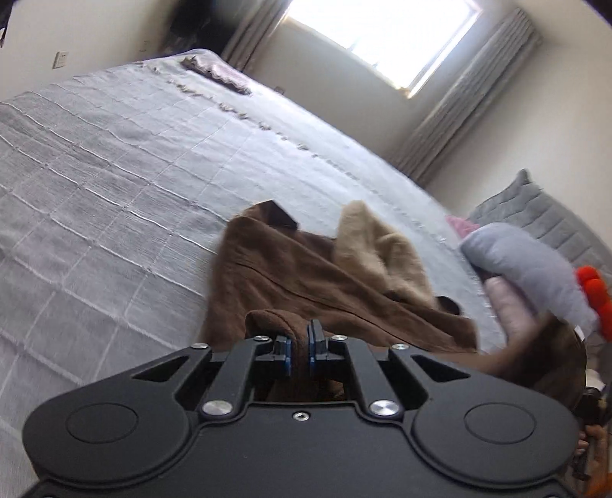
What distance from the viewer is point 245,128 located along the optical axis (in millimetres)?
683

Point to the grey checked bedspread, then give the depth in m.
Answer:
(114, 191), 0.291 m

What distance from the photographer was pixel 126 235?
0.266 metres

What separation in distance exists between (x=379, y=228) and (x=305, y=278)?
0.924ft

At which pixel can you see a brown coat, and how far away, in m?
(306, 279), 0.345 m

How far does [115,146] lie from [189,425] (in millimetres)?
437

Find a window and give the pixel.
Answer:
[375, 34]

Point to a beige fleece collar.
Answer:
(375, 241)

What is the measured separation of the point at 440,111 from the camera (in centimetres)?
196.7

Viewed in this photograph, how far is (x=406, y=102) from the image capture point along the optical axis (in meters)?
2.100

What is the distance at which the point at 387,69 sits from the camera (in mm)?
2008

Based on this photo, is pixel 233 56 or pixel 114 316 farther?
pixel 233 56

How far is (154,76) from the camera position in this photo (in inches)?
23.73

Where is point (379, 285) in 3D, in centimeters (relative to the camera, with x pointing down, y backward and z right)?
(4.0, -43.0, 12.4)

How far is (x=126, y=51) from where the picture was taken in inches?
45.18

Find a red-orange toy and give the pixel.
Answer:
[592,299]

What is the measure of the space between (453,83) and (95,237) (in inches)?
107.18

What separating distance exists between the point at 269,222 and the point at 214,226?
0.076 m

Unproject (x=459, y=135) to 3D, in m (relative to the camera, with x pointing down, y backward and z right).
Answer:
(-1.152, -2.136, 1.470)

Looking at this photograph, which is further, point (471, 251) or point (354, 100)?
point (354, 100)

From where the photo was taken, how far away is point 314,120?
4.086ft

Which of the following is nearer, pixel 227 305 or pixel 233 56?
pixel 227 305
